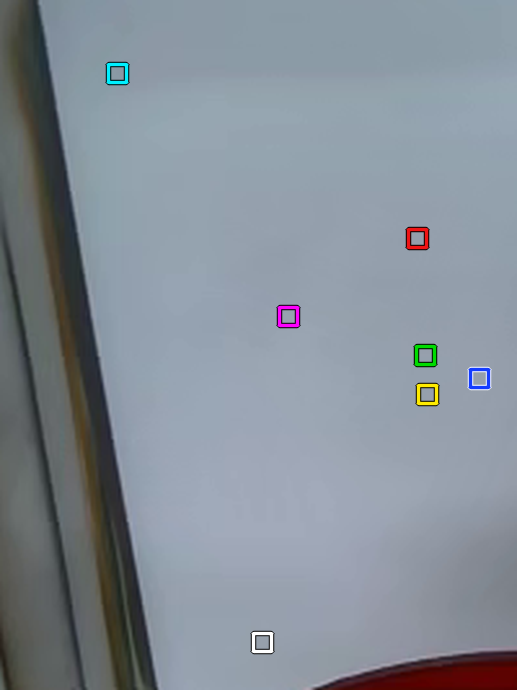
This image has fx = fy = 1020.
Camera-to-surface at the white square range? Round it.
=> 7 inches.
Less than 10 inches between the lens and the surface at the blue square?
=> Yep.
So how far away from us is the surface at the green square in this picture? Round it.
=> 7 inches.
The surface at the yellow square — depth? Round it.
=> 7 inches.
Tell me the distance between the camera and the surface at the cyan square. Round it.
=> 6 inches.
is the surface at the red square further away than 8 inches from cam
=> Nope.
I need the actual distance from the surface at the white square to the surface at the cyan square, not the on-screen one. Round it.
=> 4 inches.
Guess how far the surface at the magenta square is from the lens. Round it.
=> 7 inches.
